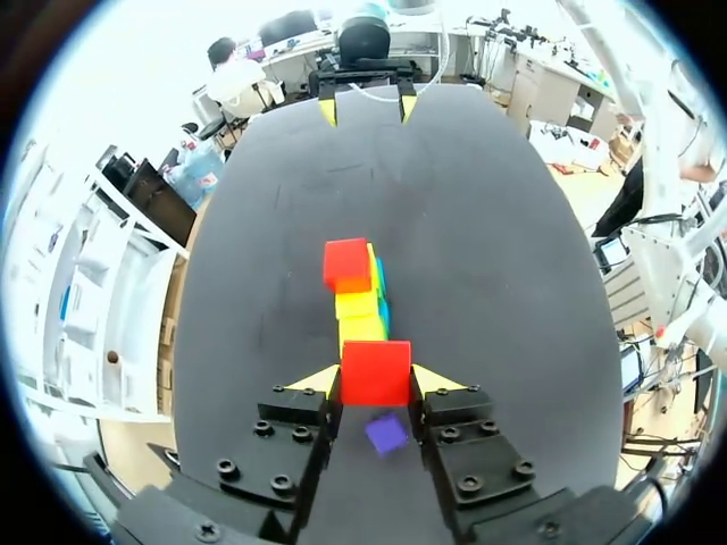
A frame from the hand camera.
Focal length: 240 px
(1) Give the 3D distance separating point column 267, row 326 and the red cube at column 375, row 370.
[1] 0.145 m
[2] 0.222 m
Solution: 2
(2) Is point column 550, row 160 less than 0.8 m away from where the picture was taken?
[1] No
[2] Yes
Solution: 1
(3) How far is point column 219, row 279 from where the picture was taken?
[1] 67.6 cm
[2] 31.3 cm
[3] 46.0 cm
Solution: 2
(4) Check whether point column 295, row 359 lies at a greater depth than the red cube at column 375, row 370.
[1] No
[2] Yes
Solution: 2
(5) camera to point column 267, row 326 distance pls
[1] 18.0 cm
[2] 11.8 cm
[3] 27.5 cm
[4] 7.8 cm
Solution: 3
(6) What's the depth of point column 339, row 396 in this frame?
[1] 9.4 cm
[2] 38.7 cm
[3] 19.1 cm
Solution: 1
